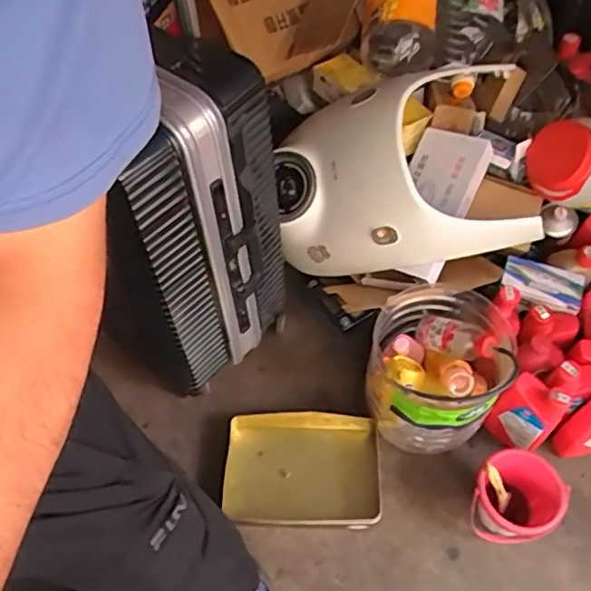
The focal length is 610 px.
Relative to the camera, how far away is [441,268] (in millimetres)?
1292

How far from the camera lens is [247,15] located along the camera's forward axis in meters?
1.360

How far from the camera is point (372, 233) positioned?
121.7 centimetres

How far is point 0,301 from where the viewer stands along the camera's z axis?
31.6cm

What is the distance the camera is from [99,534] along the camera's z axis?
0.519 m

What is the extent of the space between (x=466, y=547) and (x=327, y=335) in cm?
53.0

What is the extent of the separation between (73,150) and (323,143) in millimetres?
1029

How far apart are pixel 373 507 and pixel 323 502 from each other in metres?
0.101

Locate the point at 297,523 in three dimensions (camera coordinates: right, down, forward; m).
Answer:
(0.005, 0.453, 1.203)

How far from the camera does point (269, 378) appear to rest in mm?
1402

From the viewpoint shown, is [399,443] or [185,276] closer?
[185,276]

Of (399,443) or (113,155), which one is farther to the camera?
(399,443)

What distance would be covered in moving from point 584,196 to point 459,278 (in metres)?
0.306

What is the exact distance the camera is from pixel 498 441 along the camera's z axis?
50.11 inches

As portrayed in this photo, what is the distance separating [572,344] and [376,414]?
413mm

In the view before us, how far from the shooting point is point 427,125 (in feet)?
4.490

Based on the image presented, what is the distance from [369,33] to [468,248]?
54.3 centimetres

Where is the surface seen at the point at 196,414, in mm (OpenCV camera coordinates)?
(-216, 260, 1329)

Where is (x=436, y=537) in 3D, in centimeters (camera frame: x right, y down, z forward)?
(27.5, 47.3, 117.9)

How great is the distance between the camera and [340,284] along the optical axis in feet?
4.293

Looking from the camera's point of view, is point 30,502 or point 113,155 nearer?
point 113,155

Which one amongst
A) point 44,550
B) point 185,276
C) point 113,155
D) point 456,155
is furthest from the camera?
point 456,155

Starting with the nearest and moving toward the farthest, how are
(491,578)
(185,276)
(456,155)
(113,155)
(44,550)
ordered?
1. (113,155)
2. (44,550)
3. (185,276)
4. (491,578)
5. (456,155)
